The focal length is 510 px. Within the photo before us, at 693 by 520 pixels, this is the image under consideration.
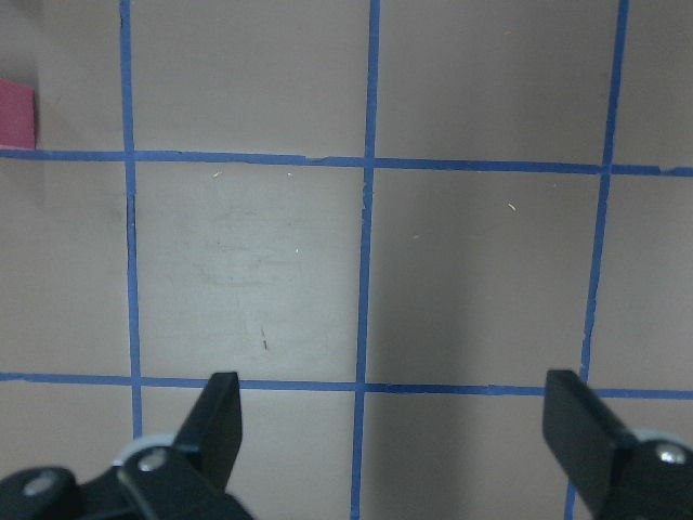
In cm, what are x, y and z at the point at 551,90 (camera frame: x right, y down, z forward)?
(19.3, -16.6, 49.9)

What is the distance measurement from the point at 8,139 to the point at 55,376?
249 mm

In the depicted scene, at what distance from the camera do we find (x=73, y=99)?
49.7 centimetres

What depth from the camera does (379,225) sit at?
519mm

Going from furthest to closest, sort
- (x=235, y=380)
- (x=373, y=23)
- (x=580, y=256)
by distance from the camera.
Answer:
1. (x=580, y=256)
2. (x=373, y=23)
3. (x=235, y=380)

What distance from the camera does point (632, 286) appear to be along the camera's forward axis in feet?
1.745

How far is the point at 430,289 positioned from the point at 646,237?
9.06 inches

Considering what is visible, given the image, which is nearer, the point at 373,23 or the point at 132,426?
the point at 373,23

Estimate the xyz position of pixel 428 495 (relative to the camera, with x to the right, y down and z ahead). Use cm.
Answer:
(8.1, 26.6, 56.7)

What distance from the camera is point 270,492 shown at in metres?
0.564

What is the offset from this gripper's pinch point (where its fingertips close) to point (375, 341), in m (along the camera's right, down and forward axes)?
(0.009, 0.050, 0.379)

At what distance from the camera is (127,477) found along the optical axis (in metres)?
0.094

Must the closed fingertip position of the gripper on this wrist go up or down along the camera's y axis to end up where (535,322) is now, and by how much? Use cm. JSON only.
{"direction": "down", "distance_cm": 2.9}

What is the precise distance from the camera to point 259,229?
51.9 cm

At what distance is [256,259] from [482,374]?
270mm

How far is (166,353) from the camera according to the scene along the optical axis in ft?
1.767

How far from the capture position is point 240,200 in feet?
1.686

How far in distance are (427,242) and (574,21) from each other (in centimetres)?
25.6

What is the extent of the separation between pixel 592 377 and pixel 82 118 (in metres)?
0.592

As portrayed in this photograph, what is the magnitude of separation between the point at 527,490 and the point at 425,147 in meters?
0.395

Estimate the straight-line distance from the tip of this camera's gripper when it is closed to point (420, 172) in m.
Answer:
0.377

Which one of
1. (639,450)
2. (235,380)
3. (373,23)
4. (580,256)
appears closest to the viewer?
(639,450)

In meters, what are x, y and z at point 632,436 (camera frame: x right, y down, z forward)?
(0.060, 0.039, 0.110)

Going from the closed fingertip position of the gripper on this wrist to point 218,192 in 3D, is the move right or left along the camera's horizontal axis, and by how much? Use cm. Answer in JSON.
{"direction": "left", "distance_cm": 15.0}

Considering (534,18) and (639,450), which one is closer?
(639,450)

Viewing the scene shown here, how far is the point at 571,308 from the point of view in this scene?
535 millimetres
